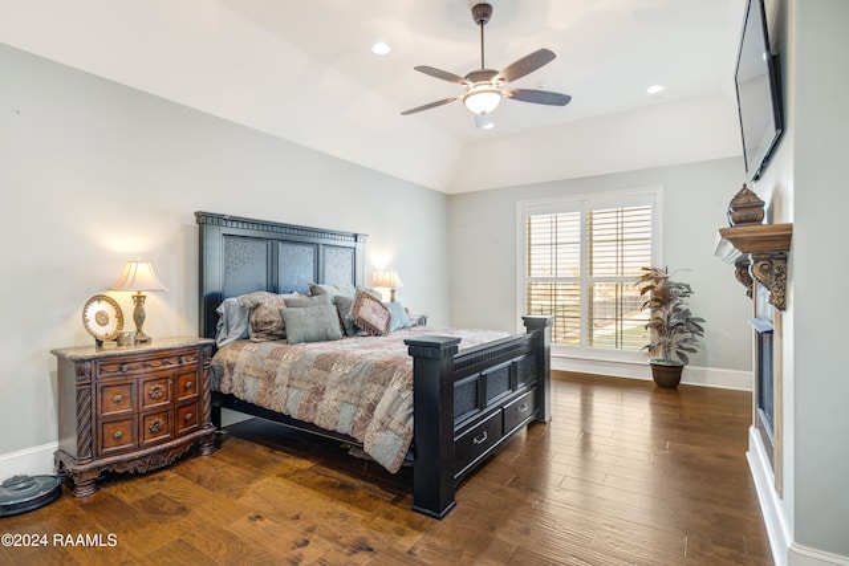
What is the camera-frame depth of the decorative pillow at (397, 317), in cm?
446.5
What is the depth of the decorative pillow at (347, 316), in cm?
394.5
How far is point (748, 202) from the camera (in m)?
2.061
